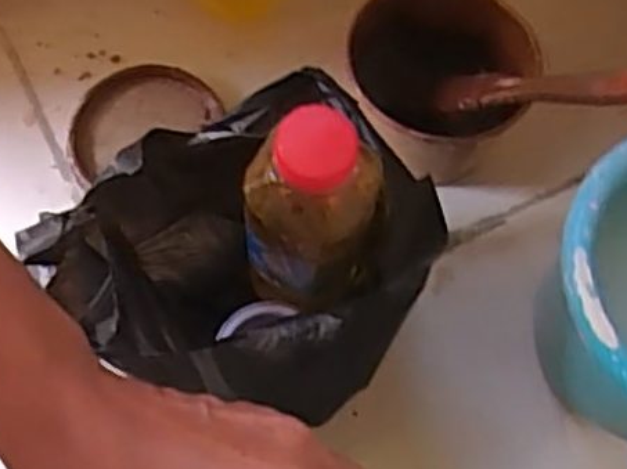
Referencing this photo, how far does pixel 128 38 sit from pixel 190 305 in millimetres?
179

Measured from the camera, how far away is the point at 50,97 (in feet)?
1.809

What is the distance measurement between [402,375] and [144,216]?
168mm

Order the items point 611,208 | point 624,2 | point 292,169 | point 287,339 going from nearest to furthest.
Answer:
point 292,169, point 287,339, point 611,208, point 624,2

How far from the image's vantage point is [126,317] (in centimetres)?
38.7

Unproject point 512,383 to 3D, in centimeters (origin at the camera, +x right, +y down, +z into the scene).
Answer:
(10.7, 8.0, 49.3)

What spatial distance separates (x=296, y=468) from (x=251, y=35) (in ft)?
1.164

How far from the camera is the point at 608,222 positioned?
462mm

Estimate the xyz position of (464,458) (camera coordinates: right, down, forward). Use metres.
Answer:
(0.080, 0.120, 0.488)

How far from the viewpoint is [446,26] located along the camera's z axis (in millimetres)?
502

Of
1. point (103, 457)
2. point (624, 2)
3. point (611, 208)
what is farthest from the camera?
point (624, 2)

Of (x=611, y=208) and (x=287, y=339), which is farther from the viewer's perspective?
(x=611, y=208)

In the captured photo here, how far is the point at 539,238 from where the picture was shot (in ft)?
1.730

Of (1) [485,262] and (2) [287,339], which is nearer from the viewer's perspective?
(2) [287,339]

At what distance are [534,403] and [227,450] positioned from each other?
0.879 feet

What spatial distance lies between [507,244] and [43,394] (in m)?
0.330

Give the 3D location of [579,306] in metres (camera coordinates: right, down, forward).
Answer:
(0.113, 0.031, 0.393)

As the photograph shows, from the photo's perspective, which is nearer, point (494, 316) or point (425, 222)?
point (425, 222)

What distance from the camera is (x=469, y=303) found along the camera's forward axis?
0.512 m

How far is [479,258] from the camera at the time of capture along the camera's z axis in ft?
1.714

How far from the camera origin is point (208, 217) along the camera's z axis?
50.8 centimetres

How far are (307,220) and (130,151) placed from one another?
0.099 metres

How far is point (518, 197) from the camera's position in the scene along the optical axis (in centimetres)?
54.1
